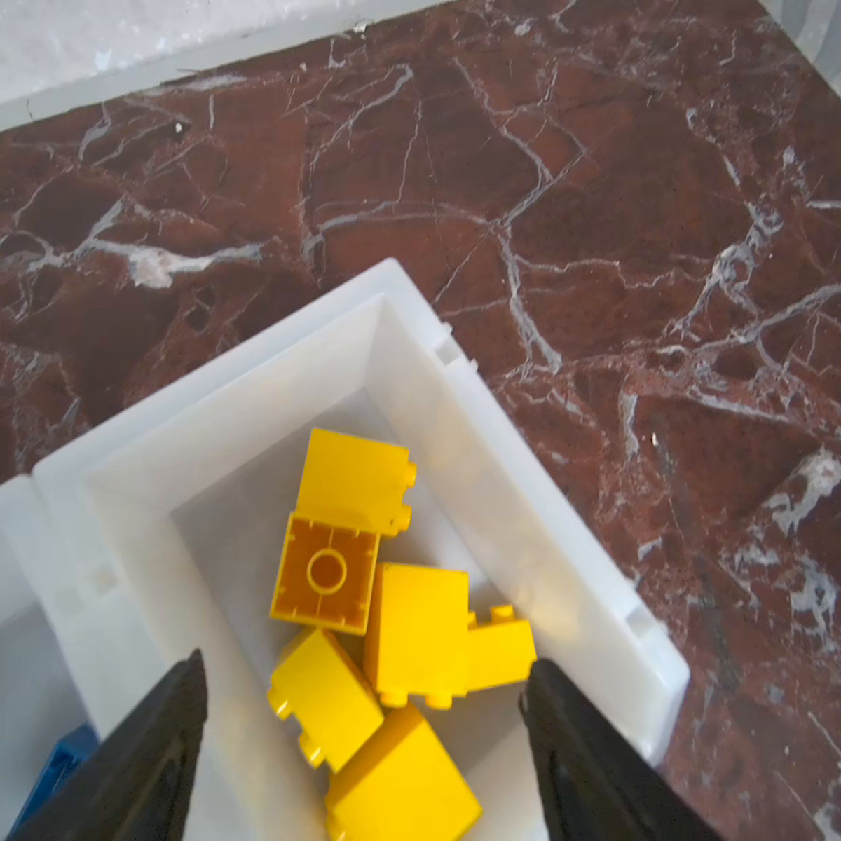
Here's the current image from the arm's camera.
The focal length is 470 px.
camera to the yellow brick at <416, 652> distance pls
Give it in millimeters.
The depth is 163 millimeters.

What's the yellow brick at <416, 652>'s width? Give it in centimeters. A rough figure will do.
About 3 centimeters.

